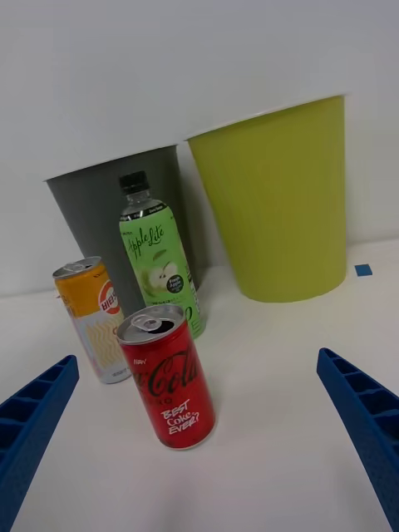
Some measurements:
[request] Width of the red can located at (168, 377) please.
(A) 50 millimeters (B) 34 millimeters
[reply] A
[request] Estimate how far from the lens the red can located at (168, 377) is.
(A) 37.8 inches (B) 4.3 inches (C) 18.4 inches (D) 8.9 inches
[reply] D
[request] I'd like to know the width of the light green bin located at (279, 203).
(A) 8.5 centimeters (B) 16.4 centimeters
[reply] B
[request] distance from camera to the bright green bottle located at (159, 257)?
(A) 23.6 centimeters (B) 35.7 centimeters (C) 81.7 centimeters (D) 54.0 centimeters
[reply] B
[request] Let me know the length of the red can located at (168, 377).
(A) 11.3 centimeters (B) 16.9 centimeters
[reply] A
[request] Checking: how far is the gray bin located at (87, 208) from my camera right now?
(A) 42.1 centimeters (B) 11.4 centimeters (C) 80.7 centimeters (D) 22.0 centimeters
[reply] A
